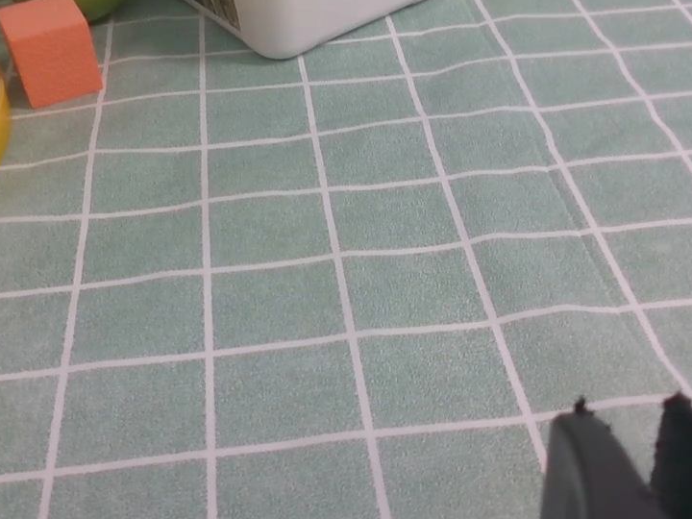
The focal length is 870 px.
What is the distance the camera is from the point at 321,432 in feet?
0.87

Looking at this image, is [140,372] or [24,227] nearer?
[140,372]

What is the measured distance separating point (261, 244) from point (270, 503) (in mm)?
111

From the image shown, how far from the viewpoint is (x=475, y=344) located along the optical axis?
0.29 m

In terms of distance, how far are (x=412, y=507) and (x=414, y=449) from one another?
0.77 inches

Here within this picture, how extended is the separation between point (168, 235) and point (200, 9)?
17.8 centimetres

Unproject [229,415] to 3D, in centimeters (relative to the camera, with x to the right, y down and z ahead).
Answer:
(-3.6, 4.9, 27.0)

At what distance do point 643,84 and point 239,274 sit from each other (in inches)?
8.23

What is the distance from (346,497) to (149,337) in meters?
0.09

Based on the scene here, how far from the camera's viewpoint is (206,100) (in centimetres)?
40.3

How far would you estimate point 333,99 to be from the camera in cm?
40.0

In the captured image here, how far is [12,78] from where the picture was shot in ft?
1.38

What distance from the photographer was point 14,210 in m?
0.35

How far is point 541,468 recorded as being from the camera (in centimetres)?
25.6

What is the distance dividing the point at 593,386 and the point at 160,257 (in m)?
0.16

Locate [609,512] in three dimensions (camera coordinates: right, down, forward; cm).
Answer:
(2.6, 2.5, 8.9)

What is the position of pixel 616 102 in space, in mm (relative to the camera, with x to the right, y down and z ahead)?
(118, -69, 393)

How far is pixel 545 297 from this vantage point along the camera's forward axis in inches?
12.05

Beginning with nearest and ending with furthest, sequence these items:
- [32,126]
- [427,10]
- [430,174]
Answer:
[430,174]
[32,126]
[427,10]

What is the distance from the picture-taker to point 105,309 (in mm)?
305

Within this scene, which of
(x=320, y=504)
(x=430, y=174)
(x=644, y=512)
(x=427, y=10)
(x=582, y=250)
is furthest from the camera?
(x=427, y=10)

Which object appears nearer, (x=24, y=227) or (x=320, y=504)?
(x=320, y=504)

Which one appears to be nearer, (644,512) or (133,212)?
(644,512)
